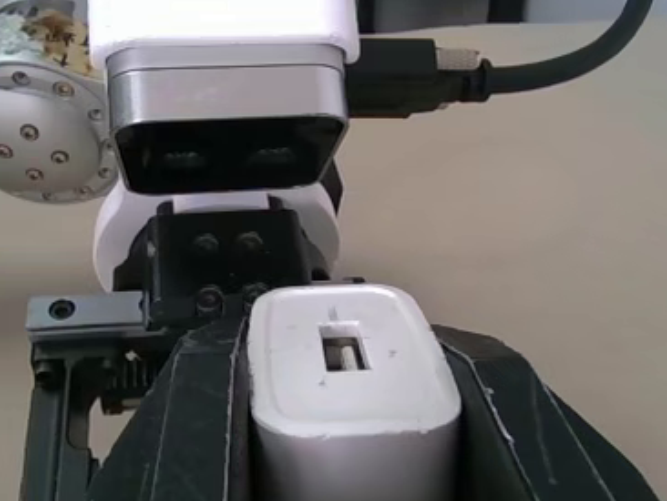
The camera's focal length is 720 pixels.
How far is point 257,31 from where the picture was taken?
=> 4.6 inches
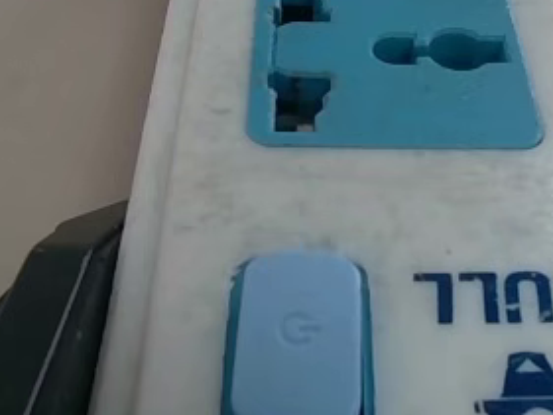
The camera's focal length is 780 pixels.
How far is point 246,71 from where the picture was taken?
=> 3.7 inches
